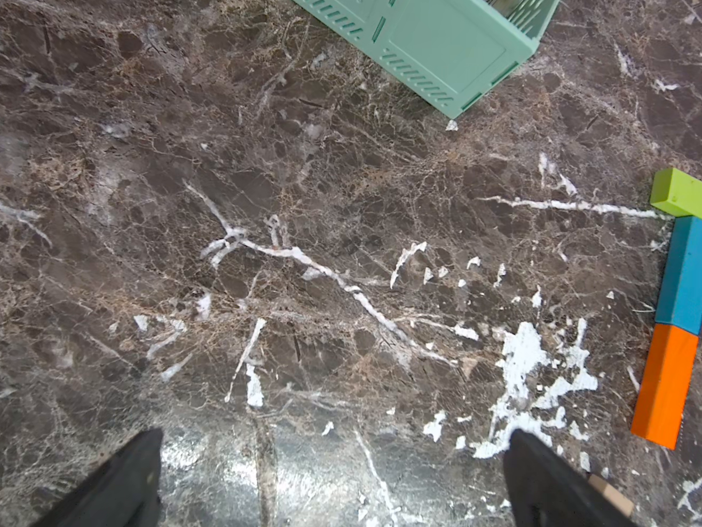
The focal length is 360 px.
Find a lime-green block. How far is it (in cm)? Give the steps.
Location: (682, 194)
Opposite edges: (681, 216), (697, 179)
Span in pixels = sqrt((697 - 681)^2 + (216 - 179)^2) = 40 px
Actual span ≈ 3.4 cm
Distance = focal length * actual span / span in pixels = 360 * 3.4 / 40 = 30.6 cm
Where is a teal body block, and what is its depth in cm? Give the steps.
Location: (693, 243)
Opposite edges: (676, 326), (699, 218)
Span in pixels = sqrt((699 - 676)^2 + (326 - 218)^2) = 110 px
Actual span ≈ 9.0 cm
Distance = focal length * actual span / span in pixels = 360 * 9.0 / 110 = 29.5 cm
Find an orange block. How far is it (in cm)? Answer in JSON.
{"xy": [675, 344], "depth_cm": 29.1}
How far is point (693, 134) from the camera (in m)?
0.330
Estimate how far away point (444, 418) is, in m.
0.266
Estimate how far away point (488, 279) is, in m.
0.281
